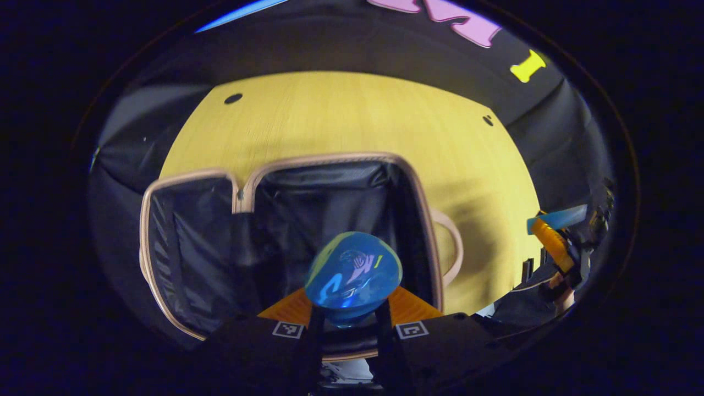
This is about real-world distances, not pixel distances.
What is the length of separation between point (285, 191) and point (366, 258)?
187mm

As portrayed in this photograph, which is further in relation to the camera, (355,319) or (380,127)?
(380,127)

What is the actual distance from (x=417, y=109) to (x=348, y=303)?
47.1cm

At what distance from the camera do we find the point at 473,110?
17.97 inches

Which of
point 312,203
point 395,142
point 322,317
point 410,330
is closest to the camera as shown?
point 410,330

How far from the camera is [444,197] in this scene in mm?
307

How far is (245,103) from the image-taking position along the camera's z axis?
295 millimetres

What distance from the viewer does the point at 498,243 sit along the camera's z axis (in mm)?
299

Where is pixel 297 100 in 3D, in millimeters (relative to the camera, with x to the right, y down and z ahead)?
(-130, -254, 319)

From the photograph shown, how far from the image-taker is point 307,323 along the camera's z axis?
0.245 ft

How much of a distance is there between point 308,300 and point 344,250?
53mm

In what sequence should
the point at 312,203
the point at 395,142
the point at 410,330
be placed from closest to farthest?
1. the point at 410,330
2. the point at 312,203
3. the point at 395,142

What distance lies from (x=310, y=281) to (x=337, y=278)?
0.73 inches

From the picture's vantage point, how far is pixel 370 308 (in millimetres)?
92

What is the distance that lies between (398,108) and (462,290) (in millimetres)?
473

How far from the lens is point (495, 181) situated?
14.07 inches

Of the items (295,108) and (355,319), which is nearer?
(355,319)

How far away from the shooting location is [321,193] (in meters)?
0.249

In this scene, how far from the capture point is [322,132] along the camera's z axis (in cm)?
30.3

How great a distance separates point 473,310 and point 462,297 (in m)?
0.065

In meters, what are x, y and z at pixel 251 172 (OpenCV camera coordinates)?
(-0.173, -0.055, 0.256)

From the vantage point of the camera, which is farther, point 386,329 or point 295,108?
point 295,108

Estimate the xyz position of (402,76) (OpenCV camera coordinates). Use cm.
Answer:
(14.2, -43.3, 39.4)
